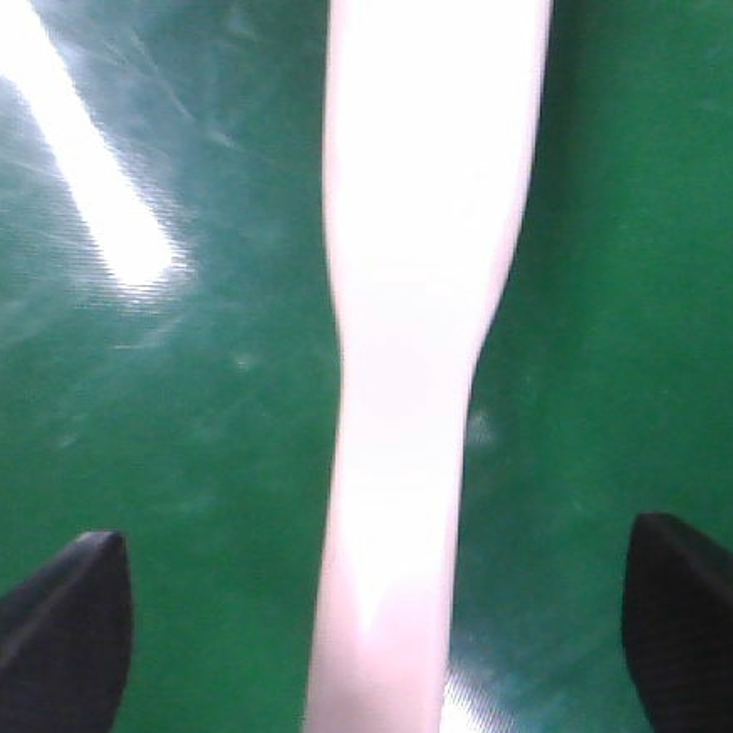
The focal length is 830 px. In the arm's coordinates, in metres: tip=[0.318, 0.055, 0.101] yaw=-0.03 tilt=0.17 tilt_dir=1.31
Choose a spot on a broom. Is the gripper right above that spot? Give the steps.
Broom: at (415, 250)
Spot straight below the gripper: (365, 517)
Gap right in the picture: about 0.009 m
Gap up in the picture: about 0.045 m
Picture right, in the arm's axes = (cos(yaw), sin(yaw)) = (cos(-0.03), sin(-0.03)) = (1.000, -0.030)
Picture up, in the arm's axes = (-sin(yaw), cos(yaw)) = (0.030, 1.000)
Move = gap right * picture right + gap up * picture up = 0.009 * (1.000, -0.030) + 0.045 * (0.030, 1.000) = (0.010, 0.045) m
Goal = tip + move = (0.318, 0.055) + (0.010, 0.045) = (0.328, 0.100) m
Length of the move = sqrt(0.010^2 + 0.045^2) = 0.046 m
Lined up (within 0.02 m)? 0.046 >= 0.02, so no
